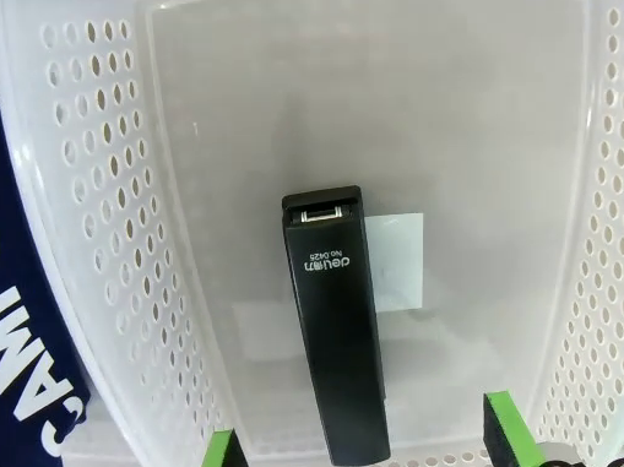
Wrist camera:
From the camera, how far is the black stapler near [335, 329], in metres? 0.166 metres from the camera.
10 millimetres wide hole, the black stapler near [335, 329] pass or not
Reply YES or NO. NO
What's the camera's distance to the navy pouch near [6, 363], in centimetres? It's about 16.0 centimetres away.
